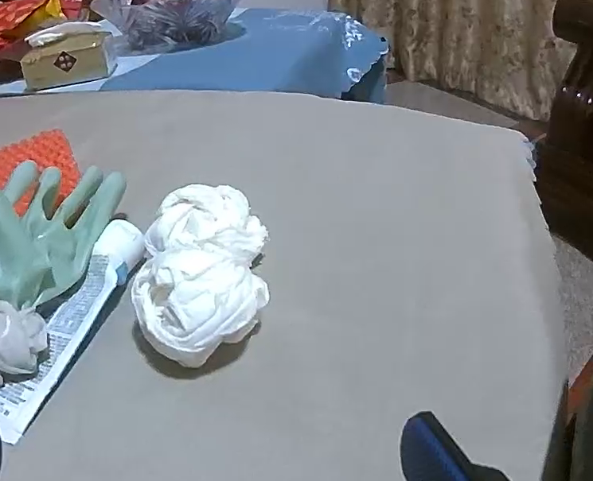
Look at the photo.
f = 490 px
Which of these two is further from the camera: the point at (196, 17), the point at (188, 255)?
The point at (196, 17)
I want to know how far the point at (407, 129) is from the point at (196, 17). Round it.
17 inches
Can you tell me whether the point at (349, 388) or the point at (407, 129) is closer to the camera?
The point at (349, 388)
